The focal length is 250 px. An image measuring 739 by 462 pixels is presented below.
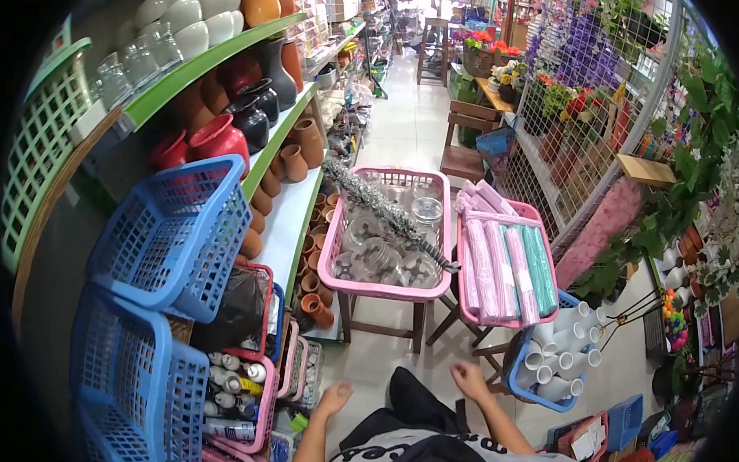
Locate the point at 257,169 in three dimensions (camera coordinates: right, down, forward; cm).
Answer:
(-30.8, -16.7, 62.1)

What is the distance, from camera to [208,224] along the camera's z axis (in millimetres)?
312

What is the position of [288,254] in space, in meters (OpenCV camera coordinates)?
(-0.309, 0.088, 0.914)

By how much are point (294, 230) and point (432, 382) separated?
1.14 meters

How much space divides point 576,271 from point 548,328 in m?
0.26

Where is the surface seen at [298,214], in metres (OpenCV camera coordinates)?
(-0.302, -0.069, 1.033)

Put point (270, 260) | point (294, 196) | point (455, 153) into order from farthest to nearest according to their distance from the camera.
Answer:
point (455, 153) → point (294, 196) → point (270, 260)

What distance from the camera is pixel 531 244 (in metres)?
0.66

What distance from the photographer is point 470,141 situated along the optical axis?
2102 millimetres

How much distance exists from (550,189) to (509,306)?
2.466 ft

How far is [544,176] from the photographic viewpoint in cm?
100.0

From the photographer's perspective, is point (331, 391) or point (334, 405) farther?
point (331, 391)

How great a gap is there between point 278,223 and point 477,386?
3.051ft

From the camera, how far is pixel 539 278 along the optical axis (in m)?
0.59

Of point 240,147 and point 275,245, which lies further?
point 275,245

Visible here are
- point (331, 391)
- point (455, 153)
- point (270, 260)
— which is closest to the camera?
point (331, 391)

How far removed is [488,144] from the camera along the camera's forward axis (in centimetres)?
133.0

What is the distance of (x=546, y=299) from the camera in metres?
0.55

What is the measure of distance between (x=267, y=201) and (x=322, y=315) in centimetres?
57.4

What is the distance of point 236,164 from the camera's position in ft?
1.25

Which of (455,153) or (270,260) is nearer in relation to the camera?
(270,260)

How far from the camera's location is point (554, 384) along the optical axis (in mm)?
524

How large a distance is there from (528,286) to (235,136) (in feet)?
2.76
